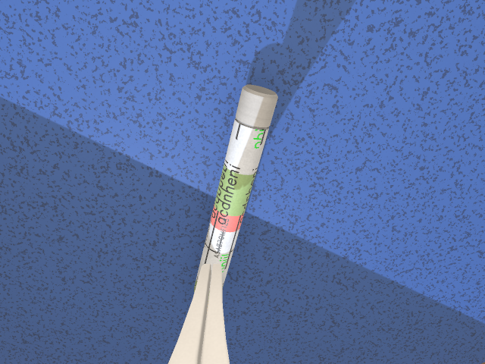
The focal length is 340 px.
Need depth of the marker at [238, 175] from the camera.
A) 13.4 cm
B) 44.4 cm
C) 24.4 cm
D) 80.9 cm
A
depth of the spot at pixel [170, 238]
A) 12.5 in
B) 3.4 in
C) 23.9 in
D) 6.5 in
D
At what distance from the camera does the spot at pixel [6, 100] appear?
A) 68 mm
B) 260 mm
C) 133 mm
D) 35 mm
C
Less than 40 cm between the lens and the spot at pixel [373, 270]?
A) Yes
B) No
A
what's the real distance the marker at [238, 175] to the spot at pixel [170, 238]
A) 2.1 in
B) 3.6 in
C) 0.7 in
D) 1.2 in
A
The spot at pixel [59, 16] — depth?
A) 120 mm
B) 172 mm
A
